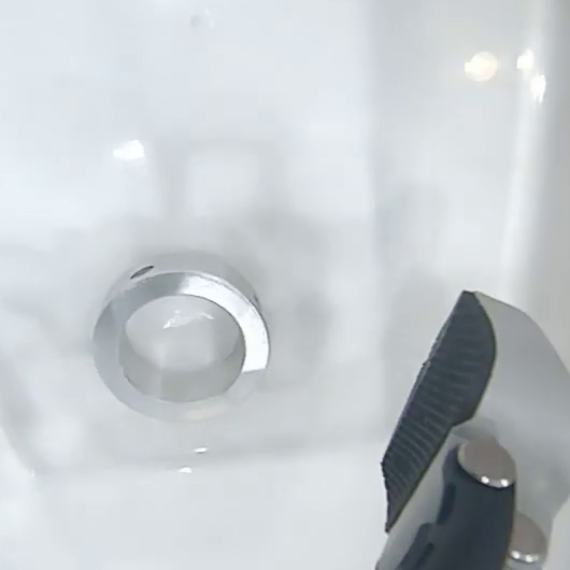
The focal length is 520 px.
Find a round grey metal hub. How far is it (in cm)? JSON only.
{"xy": [183, 346], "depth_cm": 16.3}
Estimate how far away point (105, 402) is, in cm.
17.2
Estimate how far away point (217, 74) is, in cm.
13.2
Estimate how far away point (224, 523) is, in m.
0.195
